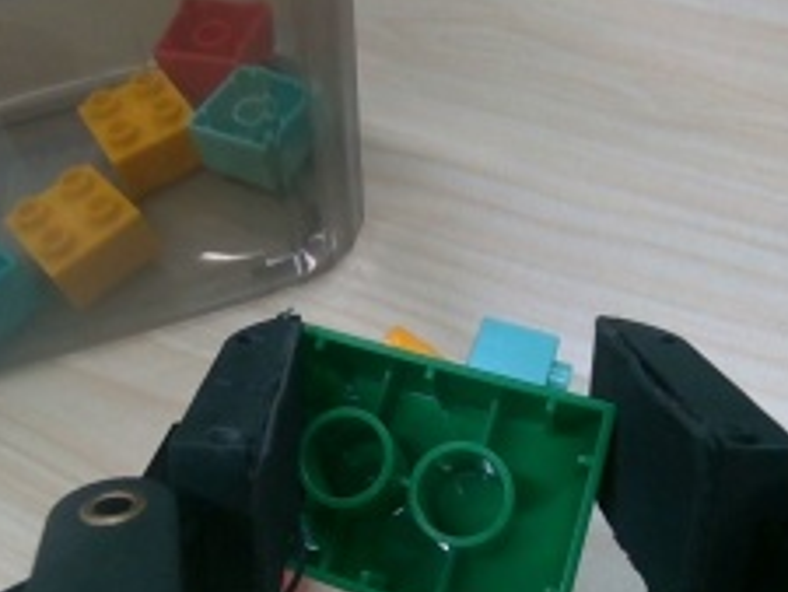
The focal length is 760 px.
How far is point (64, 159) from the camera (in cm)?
16.4
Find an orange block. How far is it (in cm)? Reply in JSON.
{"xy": [78, 229], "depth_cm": 18.5}
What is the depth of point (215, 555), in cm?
7.3
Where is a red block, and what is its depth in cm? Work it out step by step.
Location: (218, 36)
Edges: (166, 68), (265, 2)
Size in the image = √((265 − 166)² + (68 − 2)²) = 119 px
True size ≈ 2.4 cm
Depth = focal length × true size / size in the image = 760 × 2.4 / 119 = 15.3 cm
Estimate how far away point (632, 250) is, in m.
0.231
